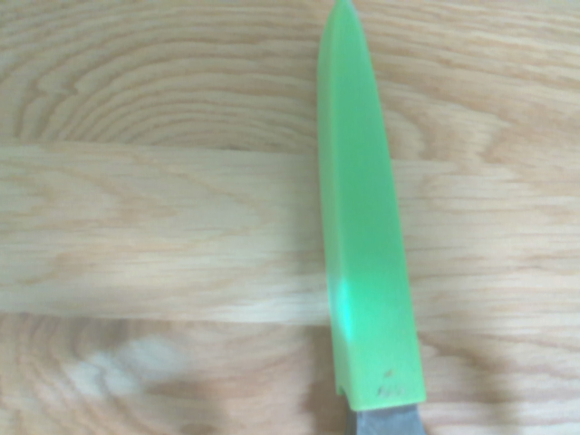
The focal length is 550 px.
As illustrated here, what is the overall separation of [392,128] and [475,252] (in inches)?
1.89

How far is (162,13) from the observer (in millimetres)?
180

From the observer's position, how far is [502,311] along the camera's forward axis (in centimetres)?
17.6

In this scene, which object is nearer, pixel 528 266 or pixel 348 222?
pixel 348 222

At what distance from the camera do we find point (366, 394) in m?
0.138

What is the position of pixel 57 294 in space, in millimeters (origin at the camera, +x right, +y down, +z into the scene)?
(-72, 25, 170)

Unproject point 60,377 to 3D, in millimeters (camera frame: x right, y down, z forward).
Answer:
(-70, 50, 168)

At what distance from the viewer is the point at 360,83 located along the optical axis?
0.515ft

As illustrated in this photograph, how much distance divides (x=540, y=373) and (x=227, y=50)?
0.471ft

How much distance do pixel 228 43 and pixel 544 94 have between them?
10.5 centimetres

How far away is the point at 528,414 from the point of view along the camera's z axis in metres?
0.173

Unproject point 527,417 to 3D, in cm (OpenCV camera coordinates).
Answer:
(7.4, 6.4, 17.3)

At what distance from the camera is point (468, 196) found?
178 mm

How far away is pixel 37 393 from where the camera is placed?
0.167m

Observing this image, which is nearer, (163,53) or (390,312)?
(390,312)

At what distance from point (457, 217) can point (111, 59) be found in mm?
122

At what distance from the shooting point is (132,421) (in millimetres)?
167

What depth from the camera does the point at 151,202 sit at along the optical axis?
0.174 metres

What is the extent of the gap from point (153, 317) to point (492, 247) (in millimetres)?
109

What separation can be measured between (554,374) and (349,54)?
118mm

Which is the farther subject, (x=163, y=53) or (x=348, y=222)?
(x=163, y=53)
